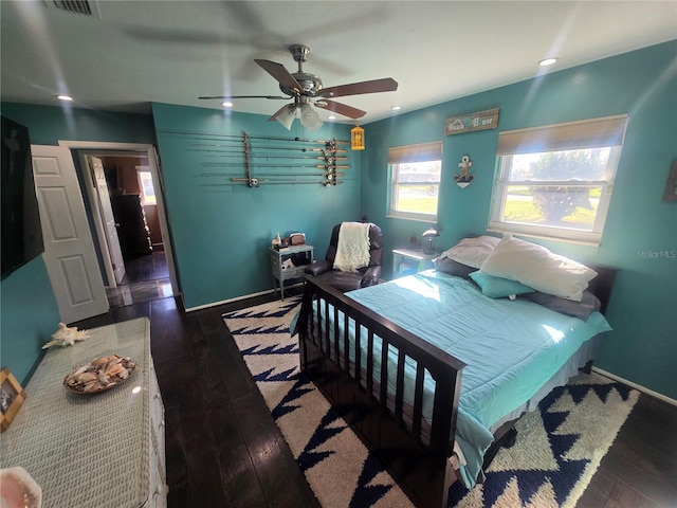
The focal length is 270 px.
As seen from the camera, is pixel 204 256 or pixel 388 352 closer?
pixel 388 352

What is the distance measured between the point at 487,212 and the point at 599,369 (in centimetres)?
166

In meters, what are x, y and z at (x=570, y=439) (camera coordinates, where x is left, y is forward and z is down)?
(-1.46, 1.71, 1.17)

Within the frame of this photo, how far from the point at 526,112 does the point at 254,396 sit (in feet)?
11.1

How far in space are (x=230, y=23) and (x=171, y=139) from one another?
6.50 ft

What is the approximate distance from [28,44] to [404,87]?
8.84 ft

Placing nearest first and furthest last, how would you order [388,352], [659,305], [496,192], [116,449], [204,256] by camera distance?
[116,449], [388,352], [659,305], [496,192], [204,256]

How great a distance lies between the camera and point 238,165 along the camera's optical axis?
347 centimetres

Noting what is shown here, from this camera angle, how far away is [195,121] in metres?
3.12

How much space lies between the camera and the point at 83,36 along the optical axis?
5.16 feet

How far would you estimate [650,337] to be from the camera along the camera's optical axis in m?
2.01

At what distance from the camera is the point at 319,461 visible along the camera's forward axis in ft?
5.29

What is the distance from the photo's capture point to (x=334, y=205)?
4398mm

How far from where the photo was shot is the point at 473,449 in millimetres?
1148

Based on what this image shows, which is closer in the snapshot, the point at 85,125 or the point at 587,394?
the point at 587,394

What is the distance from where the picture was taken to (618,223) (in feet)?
6.85

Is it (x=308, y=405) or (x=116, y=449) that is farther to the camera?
(x=308, y=405)

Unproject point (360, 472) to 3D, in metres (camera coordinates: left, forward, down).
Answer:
(-0.12, 1.55, 1.25)

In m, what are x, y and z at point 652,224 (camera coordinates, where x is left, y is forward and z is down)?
(-2.24, 1.94, -0.21)

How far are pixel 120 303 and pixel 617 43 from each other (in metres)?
5.67

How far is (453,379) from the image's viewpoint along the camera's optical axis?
42.5 inches

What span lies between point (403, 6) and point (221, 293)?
3498mm

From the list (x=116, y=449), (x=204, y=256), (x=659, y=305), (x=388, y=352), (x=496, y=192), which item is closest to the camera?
(x=116, y=449)
